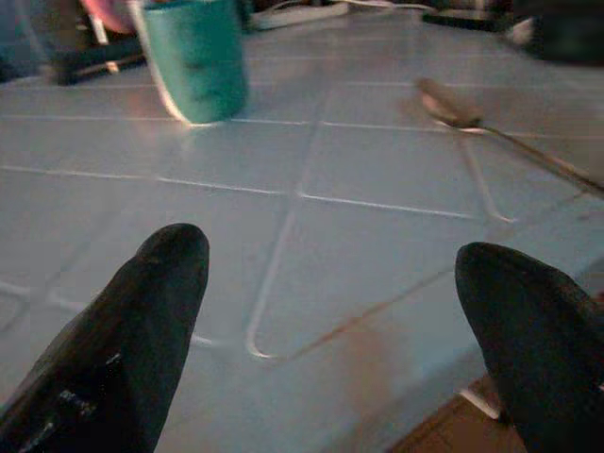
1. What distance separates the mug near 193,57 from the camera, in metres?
0.29 meters.
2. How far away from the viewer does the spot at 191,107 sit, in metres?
0.32 meters.
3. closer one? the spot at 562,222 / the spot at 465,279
The spot at 465,279.
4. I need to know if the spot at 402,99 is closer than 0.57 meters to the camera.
Yes.
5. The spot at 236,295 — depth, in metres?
0.17 meters.
